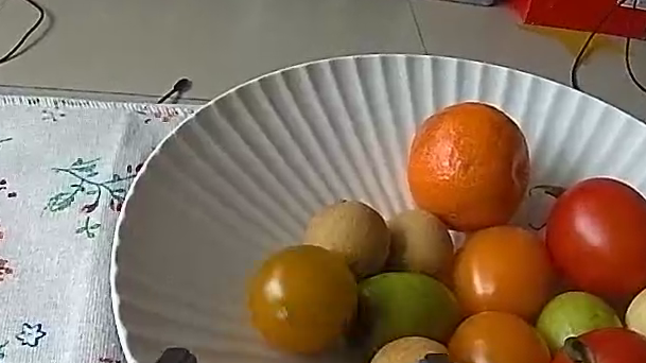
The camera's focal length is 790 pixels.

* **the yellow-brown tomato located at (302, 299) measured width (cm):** 2.8
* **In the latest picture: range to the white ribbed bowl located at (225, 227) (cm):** 23.2
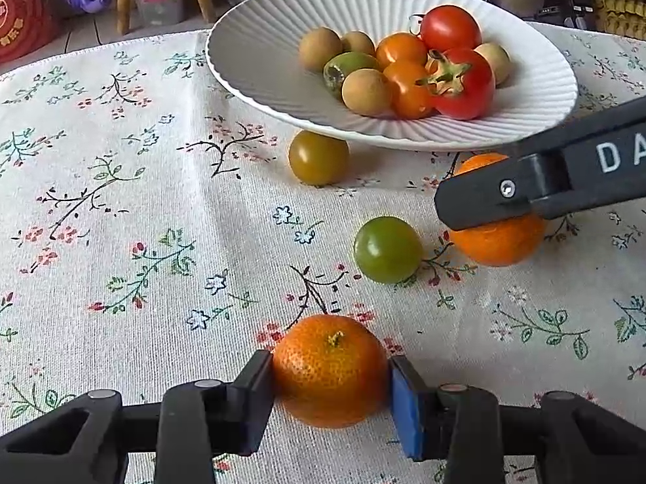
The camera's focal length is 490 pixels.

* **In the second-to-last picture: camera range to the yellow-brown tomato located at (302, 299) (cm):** 19.9
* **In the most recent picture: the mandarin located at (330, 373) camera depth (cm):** 13.0
